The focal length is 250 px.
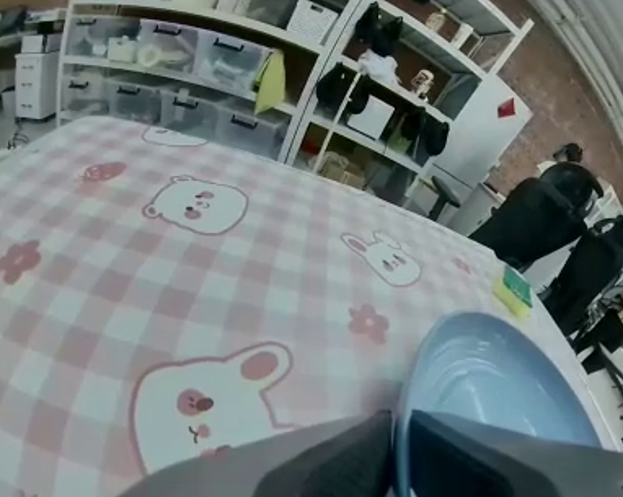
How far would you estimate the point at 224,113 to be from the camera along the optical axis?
1.552 meters

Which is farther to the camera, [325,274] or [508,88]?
[508,88]

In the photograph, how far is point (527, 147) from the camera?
1992mm

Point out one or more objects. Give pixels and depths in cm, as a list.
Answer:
- green sponge [517, 290]: 26.2 cm

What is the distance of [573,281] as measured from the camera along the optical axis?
69.4cm

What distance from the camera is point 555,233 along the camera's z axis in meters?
0.664

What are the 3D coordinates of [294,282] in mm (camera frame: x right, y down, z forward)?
(-13, 24, 181)

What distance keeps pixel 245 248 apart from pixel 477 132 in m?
2.051

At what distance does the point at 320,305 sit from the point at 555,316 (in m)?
1.173

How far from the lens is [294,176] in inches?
12.74

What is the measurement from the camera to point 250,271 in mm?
177

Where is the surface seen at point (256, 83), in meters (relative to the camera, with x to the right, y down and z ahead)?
(-0.390, -1.033, 1.516)

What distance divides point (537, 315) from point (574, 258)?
1.008 m

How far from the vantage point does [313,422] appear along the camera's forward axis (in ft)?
0.352

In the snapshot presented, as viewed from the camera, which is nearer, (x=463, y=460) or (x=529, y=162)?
(x=463, y=460)

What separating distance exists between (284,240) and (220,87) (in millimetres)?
1697

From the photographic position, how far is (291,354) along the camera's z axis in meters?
0.135

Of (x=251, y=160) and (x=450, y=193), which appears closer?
(x=251, y=160)
